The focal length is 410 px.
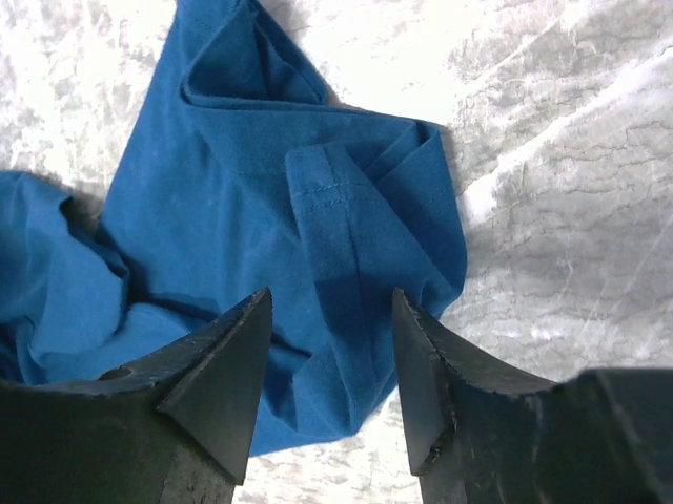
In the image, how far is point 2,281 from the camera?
0.329m

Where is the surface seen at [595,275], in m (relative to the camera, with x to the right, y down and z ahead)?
(0.093, 0.010, 0.151)

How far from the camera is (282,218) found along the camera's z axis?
0.555ft

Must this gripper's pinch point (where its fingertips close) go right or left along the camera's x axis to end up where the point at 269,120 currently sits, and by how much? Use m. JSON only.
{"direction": "left", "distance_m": 0.023}

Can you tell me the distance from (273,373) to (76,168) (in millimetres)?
188

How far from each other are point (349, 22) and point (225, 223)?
11.2 centimetres

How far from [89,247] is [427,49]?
21.5 centimetres

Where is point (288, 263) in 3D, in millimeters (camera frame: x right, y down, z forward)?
(-27, 6, 200)

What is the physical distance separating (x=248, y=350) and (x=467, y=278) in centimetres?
9.9

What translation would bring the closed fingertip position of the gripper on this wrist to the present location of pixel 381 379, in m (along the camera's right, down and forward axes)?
(0.020, 0.033, 0.015)

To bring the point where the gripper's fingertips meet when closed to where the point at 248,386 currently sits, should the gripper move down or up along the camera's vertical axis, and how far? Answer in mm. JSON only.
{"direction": "down", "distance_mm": 20}

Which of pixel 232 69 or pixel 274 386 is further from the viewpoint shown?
pixel 274 386

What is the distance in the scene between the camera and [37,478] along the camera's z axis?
43mm

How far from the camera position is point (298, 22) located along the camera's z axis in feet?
0.570

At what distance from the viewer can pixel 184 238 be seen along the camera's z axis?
0.232m

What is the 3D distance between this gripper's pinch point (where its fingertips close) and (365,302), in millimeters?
13

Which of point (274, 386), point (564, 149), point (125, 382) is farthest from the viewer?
point (274, 386)

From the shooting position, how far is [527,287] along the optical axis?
0.164 meters

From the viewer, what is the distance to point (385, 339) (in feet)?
0.518

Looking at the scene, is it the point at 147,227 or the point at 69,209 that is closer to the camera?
the point at 147,227

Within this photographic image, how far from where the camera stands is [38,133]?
10.81 inches

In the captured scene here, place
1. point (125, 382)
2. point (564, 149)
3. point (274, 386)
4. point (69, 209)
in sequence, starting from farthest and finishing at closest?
point (69, 209) → point (274, 386) → point (564, 149) → point (125, 382)

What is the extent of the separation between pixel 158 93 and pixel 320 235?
0.411 feet

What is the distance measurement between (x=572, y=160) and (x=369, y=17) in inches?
3.69

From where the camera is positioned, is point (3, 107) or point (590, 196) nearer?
point (590, 196)

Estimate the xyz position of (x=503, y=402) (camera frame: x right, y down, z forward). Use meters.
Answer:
(0.016, 0.016, 0.043)

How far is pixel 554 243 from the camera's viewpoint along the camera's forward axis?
154mm
